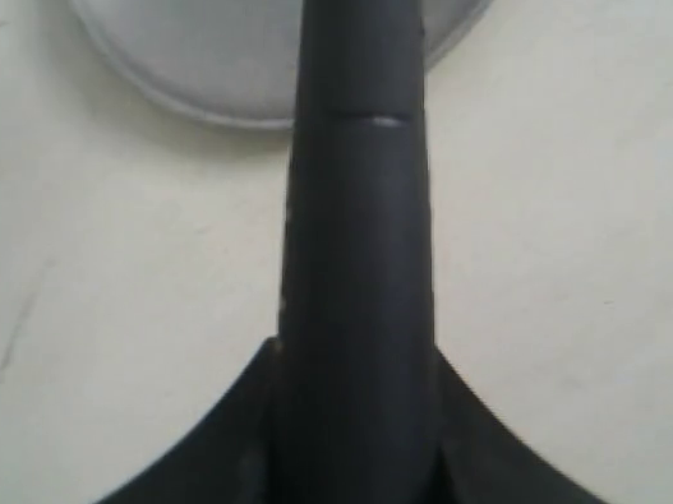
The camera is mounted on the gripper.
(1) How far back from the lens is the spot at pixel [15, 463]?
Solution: I'd say 12.1 inches.
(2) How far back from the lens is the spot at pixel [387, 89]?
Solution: I'd say 3.0 inches.
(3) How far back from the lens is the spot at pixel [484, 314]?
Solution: I'd say 10.3 inches.
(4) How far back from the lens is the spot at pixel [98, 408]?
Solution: I'd say 11.7 inches.
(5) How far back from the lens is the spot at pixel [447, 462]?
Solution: I'd say 3.0 inches.
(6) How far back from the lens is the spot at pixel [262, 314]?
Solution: I'd say 11.0 inches.
